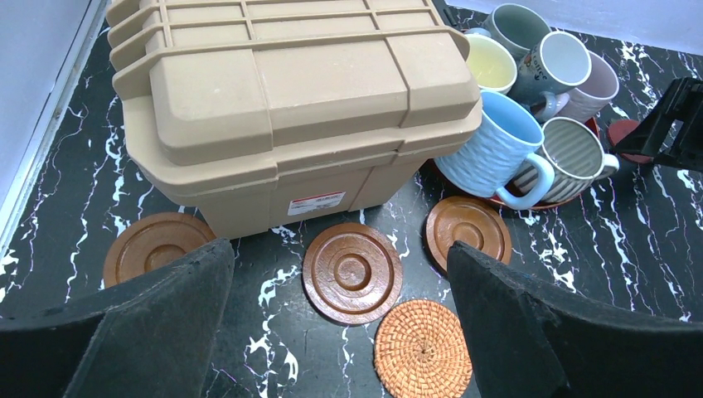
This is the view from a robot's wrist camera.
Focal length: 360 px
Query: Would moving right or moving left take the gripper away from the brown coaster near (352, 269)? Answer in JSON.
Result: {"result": "left"}
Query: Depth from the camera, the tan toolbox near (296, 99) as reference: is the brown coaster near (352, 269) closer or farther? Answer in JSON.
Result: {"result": "farther"}
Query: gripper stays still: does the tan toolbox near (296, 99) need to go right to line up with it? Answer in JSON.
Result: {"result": true}
